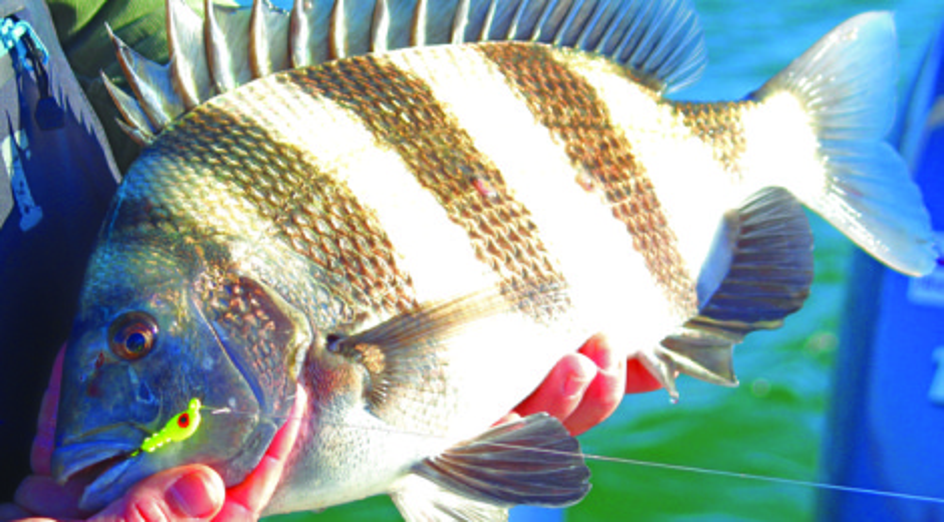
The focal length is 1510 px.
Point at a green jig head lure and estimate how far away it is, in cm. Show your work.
Position in the image: (175, 428)
Edge pixels: (131, 454), (199, 410)
Span in pixels = √((199 - 131)² + (454 - 410)²) = 81 px
Actual span ≈ 3.4 cm
Distance = focal length · actual span / span in pixels = 1510 · 3.4 / 81 = 63.4 cm
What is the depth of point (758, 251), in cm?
81.5
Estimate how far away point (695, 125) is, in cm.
77.9
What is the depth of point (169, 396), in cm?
62.8
